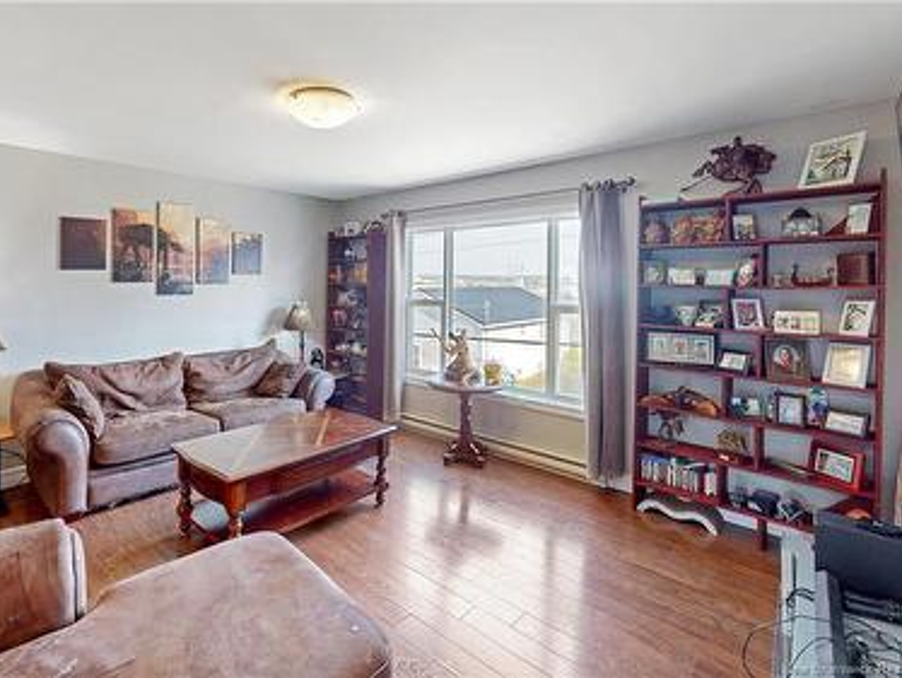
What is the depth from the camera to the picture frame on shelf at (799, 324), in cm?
251.8
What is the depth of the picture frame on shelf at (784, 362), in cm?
259.6
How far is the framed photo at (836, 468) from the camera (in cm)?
242.2
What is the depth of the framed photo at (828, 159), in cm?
239.5
